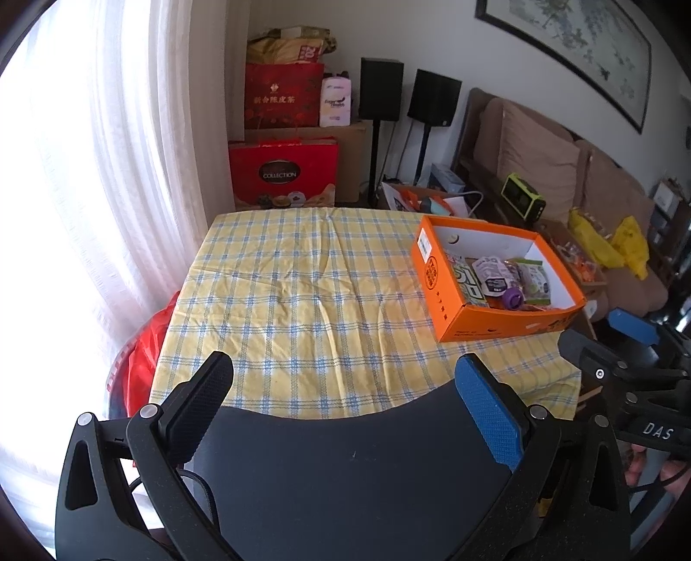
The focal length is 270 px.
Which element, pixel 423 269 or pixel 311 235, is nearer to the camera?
pixel 423 269

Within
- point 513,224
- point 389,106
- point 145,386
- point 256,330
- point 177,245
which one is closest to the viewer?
point 256,330

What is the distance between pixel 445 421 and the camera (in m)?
0.20

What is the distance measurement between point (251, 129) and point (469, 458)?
0.87m

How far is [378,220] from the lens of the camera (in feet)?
1.62

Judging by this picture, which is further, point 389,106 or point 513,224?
point 389,106

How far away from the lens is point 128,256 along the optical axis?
0.38 m

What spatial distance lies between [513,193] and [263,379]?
810mm

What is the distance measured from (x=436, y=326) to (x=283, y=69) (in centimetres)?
75.4

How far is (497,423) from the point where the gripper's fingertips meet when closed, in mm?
83

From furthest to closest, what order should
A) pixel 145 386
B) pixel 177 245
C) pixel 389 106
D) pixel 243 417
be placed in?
pixel 389 106 > pixel 177 245 > pixel 145 386 > pixel 243 417

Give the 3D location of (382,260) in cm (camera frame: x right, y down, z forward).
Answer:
(6.2, -2.7, 41.4)

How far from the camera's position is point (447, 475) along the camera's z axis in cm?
16.3

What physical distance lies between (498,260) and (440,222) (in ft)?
0.40

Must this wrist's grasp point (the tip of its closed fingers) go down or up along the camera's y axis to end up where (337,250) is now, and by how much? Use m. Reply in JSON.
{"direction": "up", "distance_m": 0.078}

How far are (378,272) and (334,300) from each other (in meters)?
0.09

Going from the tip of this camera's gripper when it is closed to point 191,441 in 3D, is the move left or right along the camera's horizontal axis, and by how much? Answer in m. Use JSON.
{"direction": "left", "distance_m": 0.049}

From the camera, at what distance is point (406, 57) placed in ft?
2.65

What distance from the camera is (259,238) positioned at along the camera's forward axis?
435 millimetres

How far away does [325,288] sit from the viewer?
0.36 m

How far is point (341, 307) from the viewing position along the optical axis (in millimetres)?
339

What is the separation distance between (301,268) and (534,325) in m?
0.34

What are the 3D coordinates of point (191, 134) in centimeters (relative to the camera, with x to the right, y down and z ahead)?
(-25.2, -24.0, 34.6)

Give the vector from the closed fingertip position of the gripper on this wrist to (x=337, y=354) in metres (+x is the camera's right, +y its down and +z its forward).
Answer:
(-0.006, 0.049, 0.156)

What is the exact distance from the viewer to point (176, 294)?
466 mm

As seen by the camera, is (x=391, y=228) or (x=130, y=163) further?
(x=391, y=228)

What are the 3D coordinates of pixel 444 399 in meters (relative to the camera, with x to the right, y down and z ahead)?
(0.092, 0.109, 0.210)
